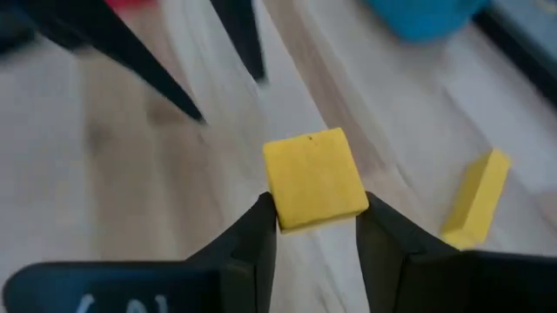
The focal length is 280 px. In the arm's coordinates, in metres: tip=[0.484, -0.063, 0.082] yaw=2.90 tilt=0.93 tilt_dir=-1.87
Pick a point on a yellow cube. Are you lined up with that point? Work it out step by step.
Yellow cube: pixel (313, 177)
Where the gripper would land if lowered vertically: (309, 205)
Offset right in the picture ≈ -0.002 m
Offset up in the picture ≈ 0.003 m
Picture right, in the arm's axes = (cos(yaw), sin(yaw)) = (cos(2.90), sin(2.90)) = (-0.971, 0.239)
Picture up, in the arm's axes = (-sin(yaw), cos(yaw)) = (-0.239, -0.971)
Move = offset right * picture right + offset up * picture up = -0.002 * (-0.971, 0.239) + 0.003 * (-0.239, -0.971) = (0.001, -0.003) m
Goal = tip + move = (0.484, -0.063) + (0.001, -0.003) = (0.485, -0.066) m
Distance to move = sqrt(0.001^2 + (-0.003)^2) = 0.003 m
Lined up (within 0.02 m)? 0.003 < 0.02, so yes
